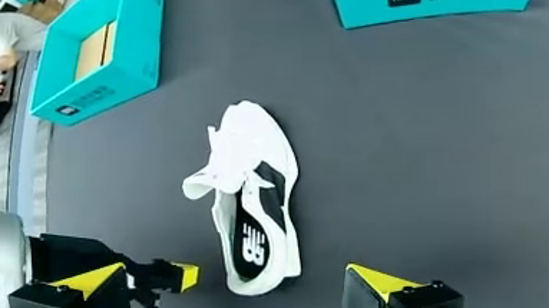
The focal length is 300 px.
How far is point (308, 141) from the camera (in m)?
0.458
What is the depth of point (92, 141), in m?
0.715
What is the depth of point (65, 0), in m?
2.778
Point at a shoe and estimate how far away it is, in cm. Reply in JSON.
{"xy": [250, 194], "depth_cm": 39.2}
